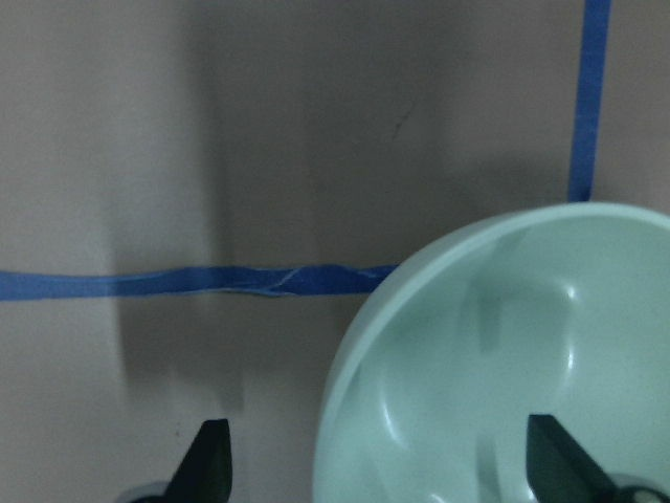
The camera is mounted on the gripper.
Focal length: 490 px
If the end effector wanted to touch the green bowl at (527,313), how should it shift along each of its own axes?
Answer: Right: 2.1 in, up: 1.4 in and forward: 0.6 in
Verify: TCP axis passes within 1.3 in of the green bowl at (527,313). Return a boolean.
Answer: False
